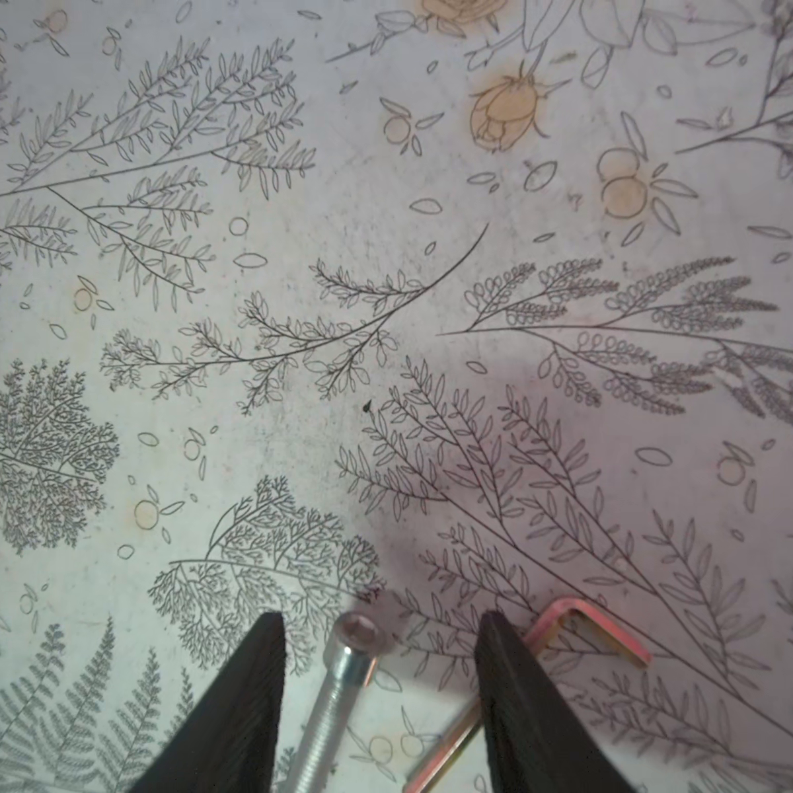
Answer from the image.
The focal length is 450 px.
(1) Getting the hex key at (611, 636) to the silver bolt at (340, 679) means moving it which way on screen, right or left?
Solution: Left.
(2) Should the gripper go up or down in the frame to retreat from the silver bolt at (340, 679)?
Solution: Up.
